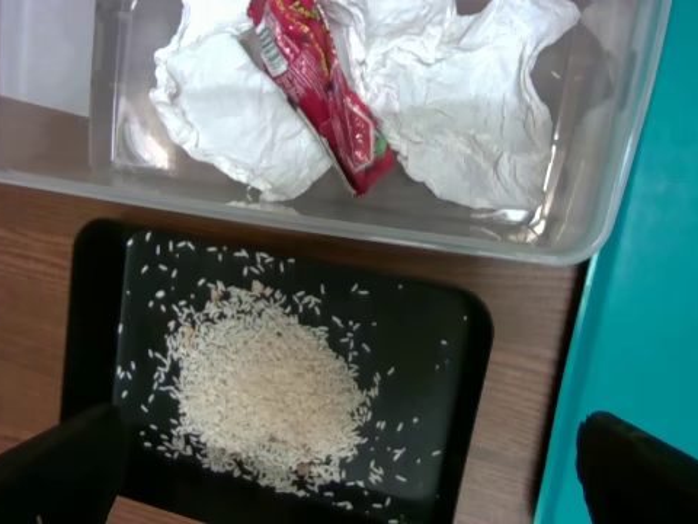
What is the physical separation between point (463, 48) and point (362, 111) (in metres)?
0.065

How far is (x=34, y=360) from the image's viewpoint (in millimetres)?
378

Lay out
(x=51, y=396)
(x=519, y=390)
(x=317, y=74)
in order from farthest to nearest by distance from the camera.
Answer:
1. (x=51, y=396)
2. (x=519, y=390)
3. (x=317, y=74)

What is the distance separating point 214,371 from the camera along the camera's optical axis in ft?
1.105

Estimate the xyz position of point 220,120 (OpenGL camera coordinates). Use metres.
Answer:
(-0.082, 0.090, -0.302)

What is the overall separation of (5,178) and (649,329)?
14.23 inches

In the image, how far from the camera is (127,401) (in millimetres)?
357

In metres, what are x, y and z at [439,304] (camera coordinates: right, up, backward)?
(0.057, -0.027, -0.299)

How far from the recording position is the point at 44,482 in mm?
71

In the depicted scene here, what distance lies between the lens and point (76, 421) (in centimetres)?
8.2

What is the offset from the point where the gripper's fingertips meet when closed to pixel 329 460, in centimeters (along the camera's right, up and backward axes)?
(-1.4, -10.3, -23.0)

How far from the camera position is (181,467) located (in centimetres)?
35.3

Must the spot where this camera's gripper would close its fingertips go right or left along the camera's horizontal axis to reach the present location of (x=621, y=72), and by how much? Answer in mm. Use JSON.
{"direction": "right", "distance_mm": 106}

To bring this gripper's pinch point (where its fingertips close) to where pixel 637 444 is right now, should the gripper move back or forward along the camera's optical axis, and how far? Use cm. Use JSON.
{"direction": "back", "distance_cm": 1.8}

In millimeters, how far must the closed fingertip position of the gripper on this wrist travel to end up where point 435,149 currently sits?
210

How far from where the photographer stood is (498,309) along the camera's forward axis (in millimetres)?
293

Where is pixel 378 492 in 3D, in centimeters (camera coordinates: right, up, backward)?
(2.0, -15.7, -32.0)

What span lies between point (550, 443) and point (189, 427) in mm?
249

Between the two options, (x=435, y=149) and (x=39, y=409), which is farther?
(x=39, y=409)

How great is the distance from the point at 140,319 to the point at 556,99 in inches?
12.30

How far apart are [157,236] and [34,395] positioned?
17.9cm

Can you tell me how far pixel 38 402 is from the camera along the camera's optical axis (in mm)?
382

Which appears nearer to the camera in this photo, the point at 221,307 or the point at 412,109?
the point at 412,109

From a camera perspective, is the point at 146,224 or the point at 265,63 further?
the point at 146,224

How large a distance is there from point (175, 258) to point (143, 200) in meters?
0.073

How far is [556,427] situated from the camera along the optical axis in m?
0.288

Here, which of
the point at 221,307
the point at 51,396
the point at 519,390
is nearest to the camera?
the point at 519,390
